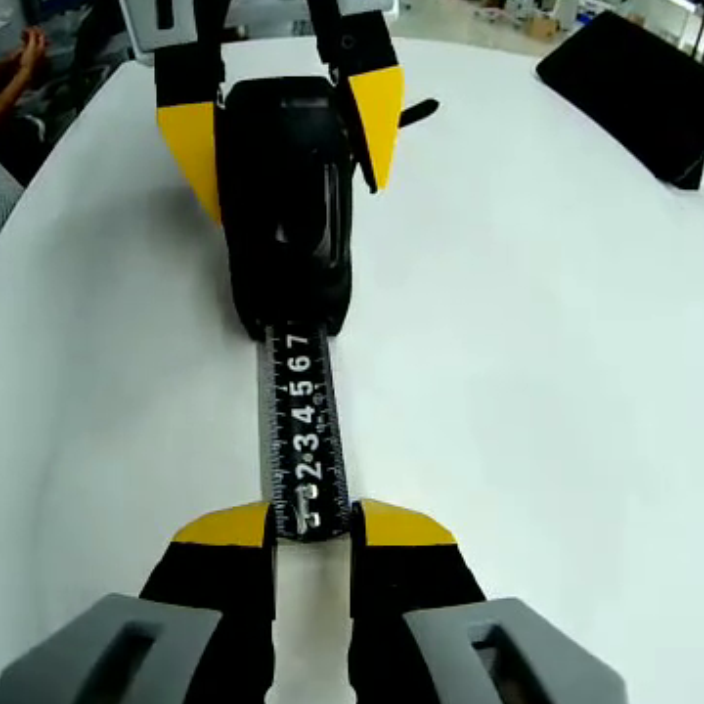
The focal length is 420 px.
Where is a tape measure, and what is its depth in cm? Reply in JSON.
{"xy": [308, 497], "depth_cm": 11.9}
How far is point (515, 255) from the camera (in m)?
0.197
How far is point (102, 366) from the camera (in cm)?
16.2
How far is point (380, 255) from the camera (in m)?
0.200
